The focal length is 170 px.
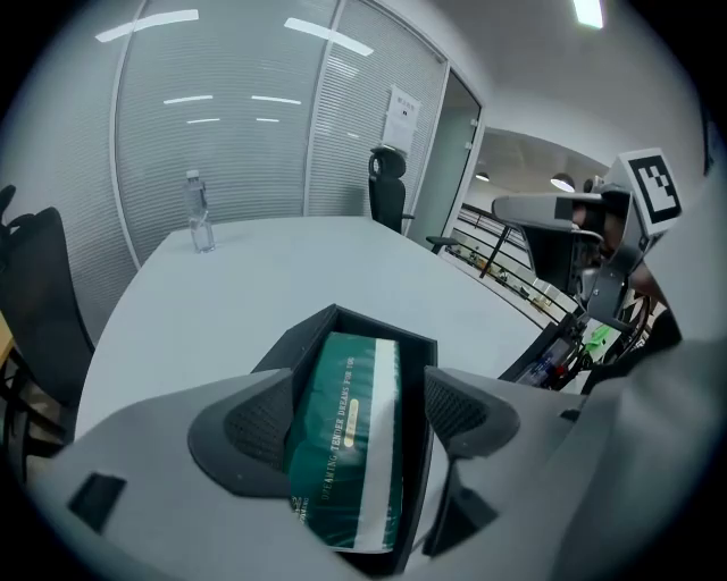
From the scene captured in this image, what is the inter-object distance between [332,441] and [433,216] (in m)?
2.357

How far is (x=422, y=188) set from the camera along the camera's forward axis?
1603 millimetres

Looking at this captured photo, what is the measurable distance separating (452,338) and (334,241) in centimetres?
47.0

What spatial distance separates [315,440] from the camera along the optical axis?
0.087 m

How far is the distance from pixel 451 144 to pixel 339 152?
4.878 feet

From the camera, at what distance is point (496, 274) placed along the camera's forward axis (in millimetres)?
2191

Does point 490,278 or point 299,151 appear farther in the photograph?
point 490,278

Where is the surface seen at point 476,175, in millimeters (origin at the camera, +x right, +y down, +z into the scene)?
(2120, -2069, 2397)

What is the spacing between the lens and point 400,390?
124 mm

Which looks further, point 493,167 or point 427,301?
point 493,167

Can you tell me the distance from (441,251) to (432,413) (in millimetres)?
2699

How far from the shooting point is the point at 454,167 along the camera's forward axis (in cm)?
165.4

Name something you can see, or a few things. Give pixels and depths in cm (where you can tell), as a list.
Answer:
- black office chair (389,187): 81.8 cm
- clear water bottle (202,211)

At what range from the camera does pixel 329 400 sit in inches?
4.36

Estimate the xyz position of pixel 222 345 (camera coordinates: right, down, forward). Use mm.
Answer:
(-204, 84, 207)

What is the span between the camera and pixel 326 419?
100mm

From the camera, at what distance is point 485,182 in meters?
2.307

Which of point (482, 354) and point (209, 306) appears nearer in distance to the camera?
point (209, 306)
